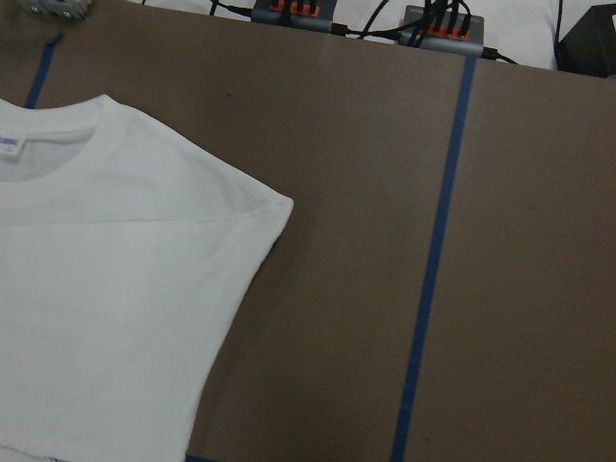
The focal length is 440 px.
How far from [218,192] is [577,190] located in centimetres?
31.9

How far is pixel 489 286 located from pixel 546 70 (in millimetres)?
211

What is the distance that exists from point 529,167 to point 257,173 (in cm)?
24.4

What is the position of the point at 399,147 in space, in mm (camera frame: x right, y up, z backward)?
(82, 74, -405)

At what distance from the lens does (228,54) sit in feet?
1.404

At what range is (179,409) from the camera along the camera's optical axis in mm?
367

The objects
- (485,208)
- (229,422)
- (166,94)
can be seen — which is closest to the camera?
(229,422)

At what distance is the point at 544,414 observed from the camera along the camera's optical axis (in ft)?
1.176

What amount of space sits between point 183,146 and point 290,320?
187 mm

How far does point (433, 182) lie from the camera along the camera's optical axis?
1.304 feet

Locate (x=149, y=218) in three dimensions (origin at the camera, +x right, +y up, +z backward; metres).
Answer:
(-0.143, 0.010, -0.400)

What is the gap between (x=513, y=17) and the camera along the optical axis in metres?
0.518

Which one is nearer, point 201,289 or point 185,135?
point 201,289

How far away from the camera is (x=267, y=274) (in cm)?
38.7

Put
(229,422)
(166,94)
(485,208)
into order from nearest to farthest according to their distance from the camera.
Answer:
1. (229,422)
2. (485,208)
3. (166,94)

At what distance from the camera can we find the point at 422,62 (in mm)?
420

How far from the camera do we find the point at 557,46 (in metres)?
0.515

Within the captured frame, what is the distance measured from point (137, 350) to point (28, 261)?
0.129 metres

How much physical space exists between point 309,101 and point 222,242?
153mm

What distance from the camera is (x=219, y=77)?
0.424m

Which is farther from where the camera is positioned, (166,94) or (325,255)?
(166,94)

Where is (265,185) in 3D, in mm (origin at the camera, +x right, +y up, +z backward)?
(-40, 40, -403)
